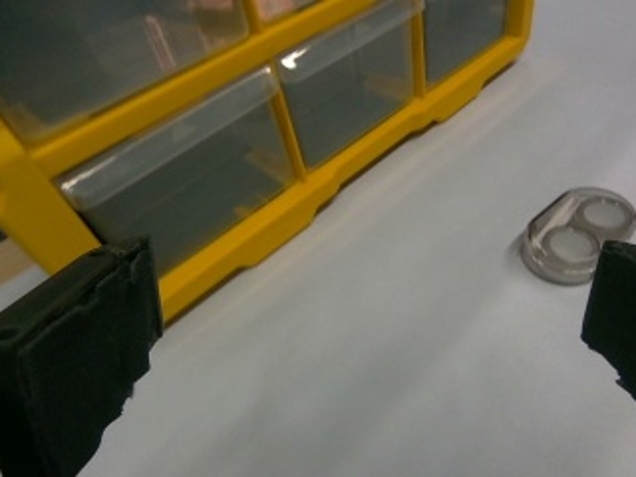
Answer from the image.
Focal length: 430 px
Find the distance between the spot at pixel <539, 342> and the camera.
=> ~200mm.
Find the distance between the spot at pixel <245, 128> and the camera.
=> ~238mm.
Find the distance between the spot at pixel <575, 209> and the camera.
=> ~228mm.
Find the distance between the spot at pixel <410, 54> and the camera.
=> ~300mm.
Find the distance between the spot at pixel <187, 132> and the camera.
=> ~207mm.
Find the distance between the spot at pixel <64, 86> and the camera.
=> ~174mm.
